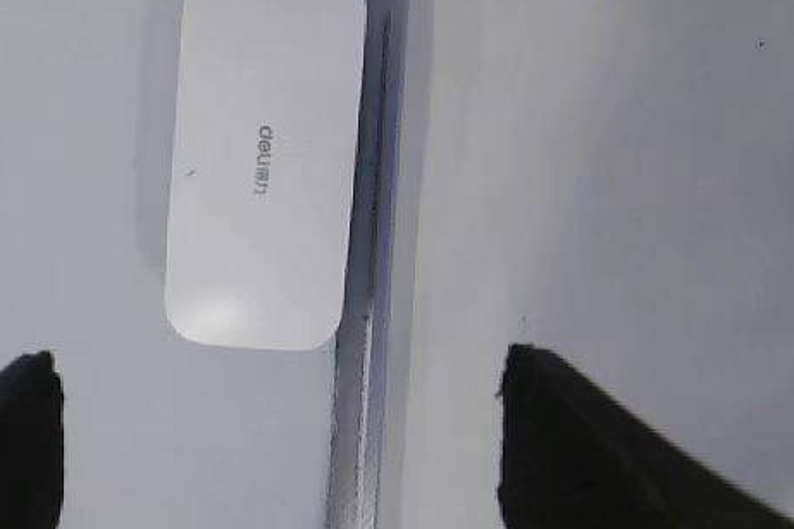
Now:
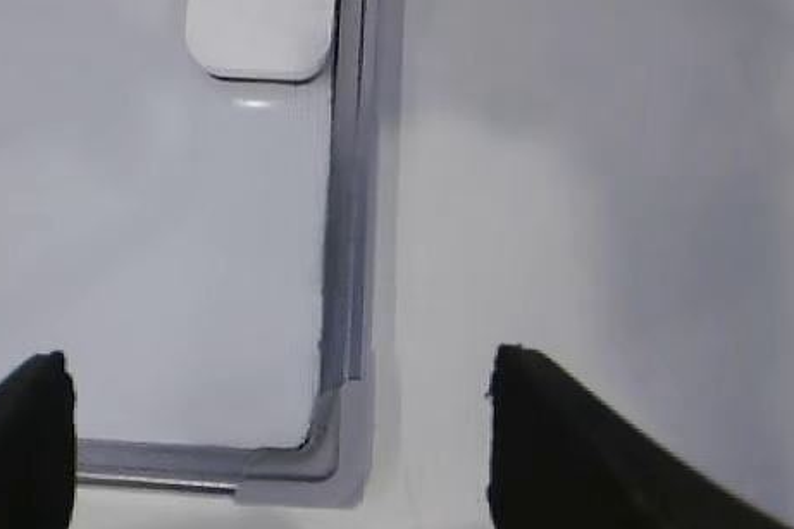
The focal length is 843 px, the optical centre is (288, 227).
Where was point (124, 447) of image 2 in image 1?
out of view
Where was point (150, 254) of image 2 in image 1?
[139, 523]
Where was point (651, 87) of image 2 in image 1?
[693, 325]
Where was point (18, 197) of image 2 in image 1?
out of view
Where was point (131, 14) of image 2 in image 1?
[96, 228]
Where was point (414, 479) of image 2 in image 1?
out of view
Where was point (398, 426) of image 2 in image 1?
out of view
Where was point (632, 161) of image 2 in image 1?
[663, 411]
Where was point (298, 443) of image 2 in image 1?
out of view
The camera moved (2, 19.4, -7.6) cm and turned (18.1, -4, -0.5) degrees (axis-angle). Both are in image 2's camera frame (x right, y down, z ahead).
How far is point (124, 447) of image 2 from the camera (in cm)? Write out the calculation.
In image 1: out of view, so can't triangulate
Estimated depth ≈ 32.2 cm
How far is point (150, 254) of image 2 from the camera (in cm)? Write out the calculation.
In image 1: (139, 523)
Lens distortion: small
Corrected for the turn = (139, 523) rotated by (-18.1, 4, 0.5) degrees = (173, 865)
Disparity in y = 865 - 254 = 611 px
Pixels from centre = 865 - 227 = 638 px
Depth = (focal length × move down - pixels from centre × move ahead) / disparity = (843 × 19.4 - 638 × (-7.6)) / 611 = (16354.2 - (-4848.8)) / 611 = 21203 / 611 = 34.7 cm
